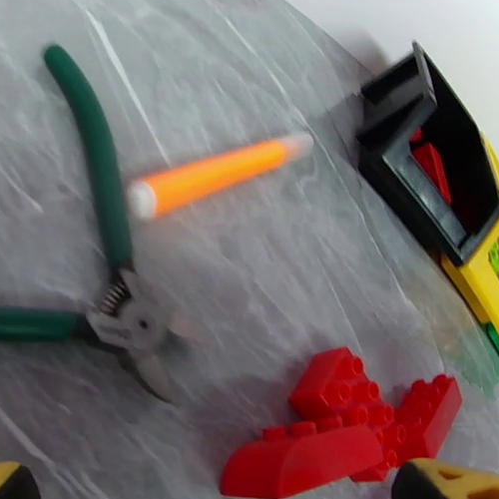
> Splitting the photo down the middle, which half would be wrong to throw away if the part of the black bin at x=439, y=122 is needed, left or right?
right
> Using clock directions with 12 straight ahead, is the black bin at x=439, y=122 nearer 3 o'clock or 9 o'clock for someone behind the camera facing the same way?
3 o'clock
